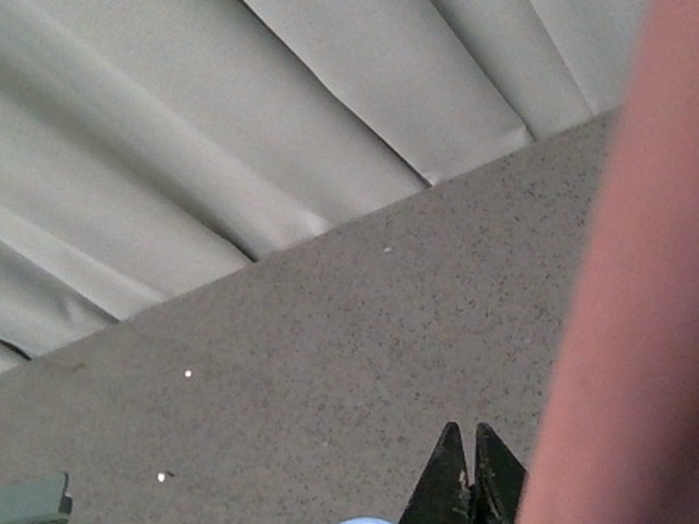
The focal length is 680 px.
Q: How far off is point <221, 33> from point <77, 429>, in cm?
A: My estimate is 41.7 centimetres.
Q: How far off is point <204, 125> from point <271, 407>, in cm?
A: My estimate is 19.6 centimetres.
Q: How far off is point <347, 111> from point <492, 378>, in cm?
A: My estimate is 19.0 centimetres.
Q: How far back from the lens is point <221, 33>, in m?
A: Looks like 0.393 metres.
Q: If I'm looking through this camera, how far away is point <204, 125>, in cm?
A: Looks like 45.4 centimetres.
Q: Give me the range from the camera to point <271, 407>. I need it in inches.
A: Around 18.6 inches.
